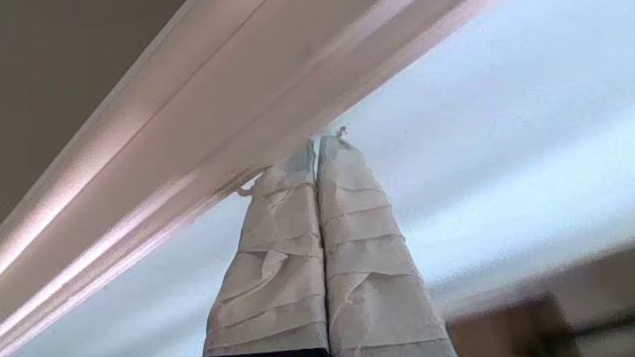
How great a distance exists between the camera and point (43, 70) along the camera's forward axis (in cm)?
52.1

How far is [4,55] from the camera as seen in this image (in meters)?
0.500

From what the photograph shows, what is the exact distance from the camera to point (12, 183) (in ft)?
1.452

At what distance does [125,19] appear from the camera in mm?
636

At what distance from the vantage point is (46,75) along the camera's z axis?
1.711ft
